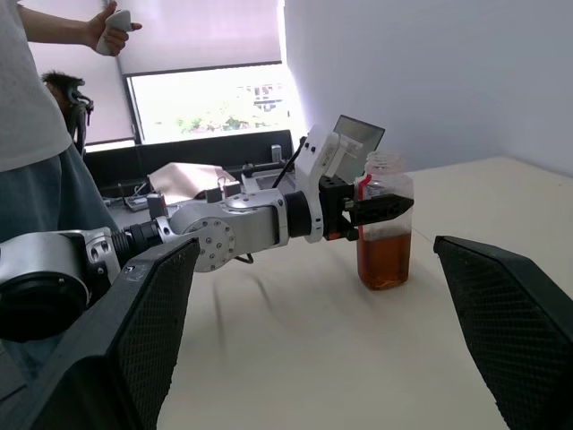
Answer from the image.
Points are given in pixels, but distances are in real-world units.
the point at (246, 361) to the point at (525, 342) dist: 29.5 cm
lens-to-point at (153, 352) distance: 6.8 cm
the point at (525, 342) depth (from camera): 6.6 cm
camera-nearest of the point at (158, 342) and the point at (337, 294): the point at (158, 342)
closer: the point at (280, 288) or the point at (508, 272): the point at (508, 272)
